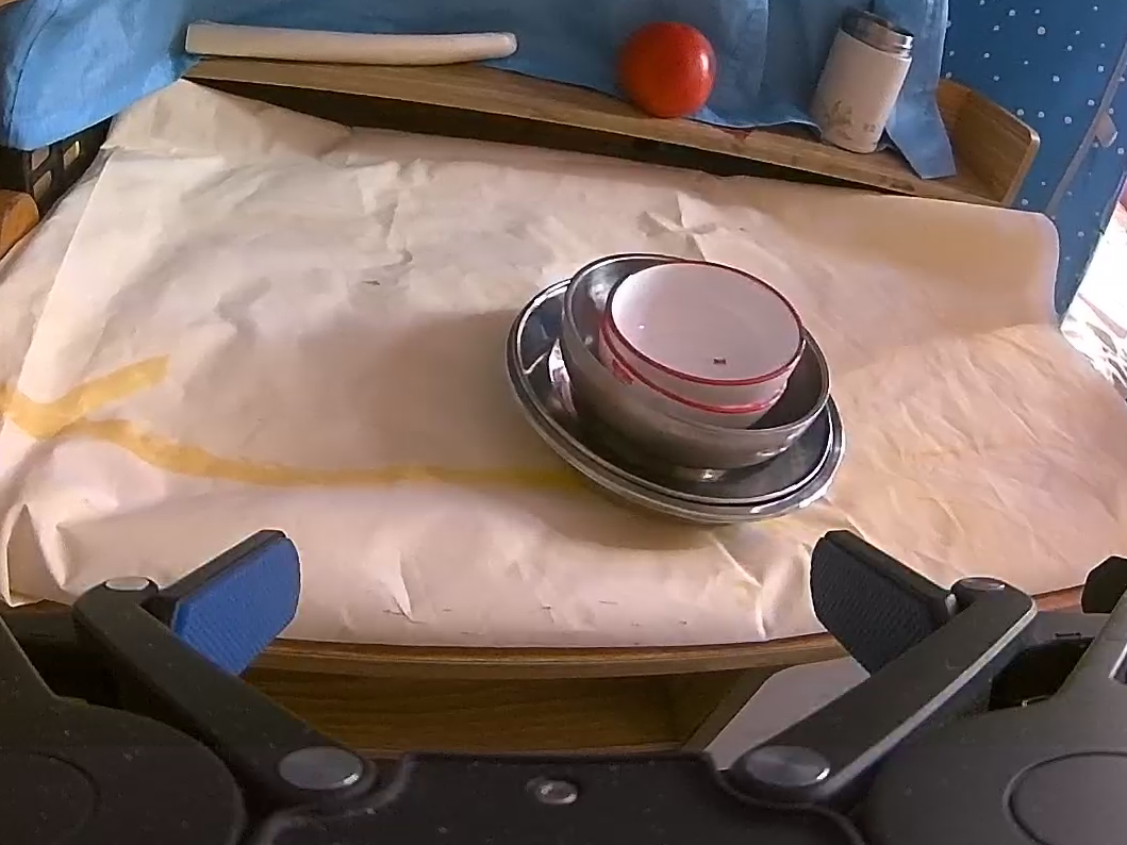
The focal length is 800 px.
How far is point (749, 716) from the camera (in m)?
0.313
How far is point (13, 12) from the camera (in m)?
0.299
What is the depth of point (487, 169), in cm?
56.7
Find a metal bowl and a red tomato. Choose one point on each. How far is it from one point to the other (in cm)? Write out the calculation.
Metal bowl: pixel (679, 442), depth ≈ 31.8 cm
Red tomato: pixel (666, 67), depth ≈ 53.7 cm
Gap in the image plane ≈ 23.5 cm
Depth gap = 53.7 - 31.8 = 21.9 cm
Straight-line distance = √(gap in the image plane² + depth gap²) = √(23.5² + 21.9²) = 32.1 cm
